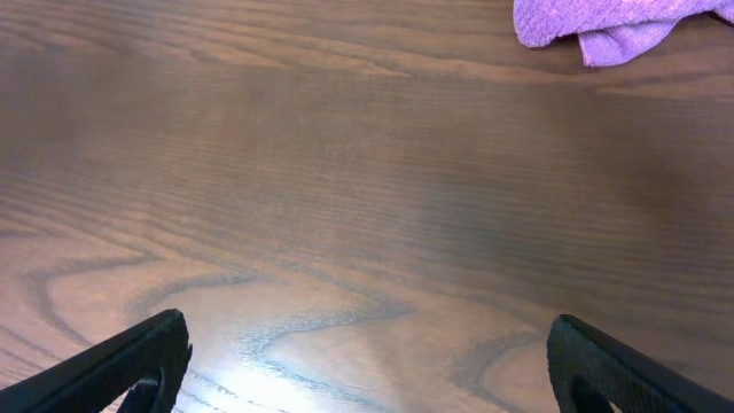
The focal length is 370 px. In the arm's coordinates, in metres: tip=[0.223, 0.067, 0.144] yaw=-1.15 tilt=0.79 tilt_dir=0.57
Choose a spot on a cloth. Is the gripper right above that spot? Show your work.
Cloth: at (621, 26)
Going straight down, the gripper lands at: (400, 341)
Error right in the image ≈ 0.163 m
Error up in the image ≈ 0.210 m
Image right, in the arm's axes = (cos(yaw), sin(yaw)) = (cos(-1.15), sin(-1.15)) = (0.408, -0.913)
Image up, in the arm's axes = (-sin(yaw), cos(yaw)) = (0.913, 0.408)
Move = error right × image right + error up × image up = 0.163 × (0.408, -0.913) + 0.210 × (0.913, 0.408) = (0.258, -0.063) m
Goal = tip + move = (0.223, 0.067) + (0.258, -0.063) = (0.481, 0.004) m
Length of the move = √(0.258² + (-0.063)²) = 0.266 m
Lined up (within 0.02 m)? 0.266 ≥ 0.02, so no
